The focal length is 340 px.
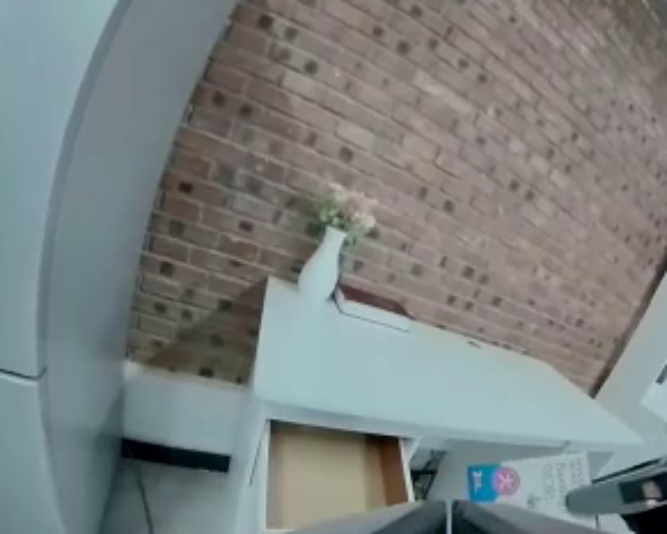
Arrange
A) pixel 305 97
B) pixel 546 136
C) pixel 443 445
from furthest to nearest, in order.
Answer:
pixel 443 445, pixel 546 136, pixel 305 97

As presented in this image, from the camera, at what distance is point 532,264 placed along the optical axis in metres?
1.299

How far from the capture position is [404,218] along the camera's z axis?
3.814 ft

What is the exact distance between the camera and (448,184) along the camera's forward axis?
115.2 centimetres

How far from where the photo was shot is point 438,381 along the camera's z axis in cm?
80.4

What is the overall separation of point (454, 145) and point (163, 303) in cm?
106.2

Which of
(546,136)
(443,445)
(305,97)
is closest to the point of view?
(305,97)

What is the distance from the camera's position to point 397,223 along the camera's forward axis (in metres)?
1.162

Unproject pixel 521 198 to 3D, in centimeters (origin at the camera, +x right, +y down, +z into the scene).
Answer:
(69.7, -29.2, 120.6)

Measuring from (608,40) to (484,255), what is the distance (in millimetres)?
1094

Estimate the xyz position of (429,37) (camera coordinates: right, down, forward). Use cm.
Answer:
(25.4, -74.0, 101.5)

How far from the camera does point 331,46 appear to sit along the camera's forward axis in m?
0.995

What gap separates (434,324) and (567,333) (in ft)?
2.619

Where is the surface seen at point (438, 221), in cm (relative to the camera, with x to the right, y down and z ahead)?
(35.7, -16.8, 118.2)

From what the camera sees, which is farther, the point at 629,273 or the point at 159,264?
the point at 629,273

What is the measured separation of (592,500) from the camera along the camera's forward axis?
0.655 ft

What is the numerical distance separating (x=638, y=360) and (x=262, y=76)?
219.7 centimetres

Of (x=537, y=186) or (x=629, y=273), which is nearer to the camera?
(x=537, y=186)

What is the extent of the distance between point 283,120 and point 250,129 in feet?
0.306

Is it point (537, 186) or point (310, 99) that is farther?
point (537, 186)

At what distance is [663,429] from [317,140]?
2.078 meters

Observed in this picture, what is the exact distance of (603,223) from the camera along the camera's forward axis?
1303 millimetres

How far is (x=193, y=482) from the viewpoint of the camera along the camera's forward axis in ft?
3.812
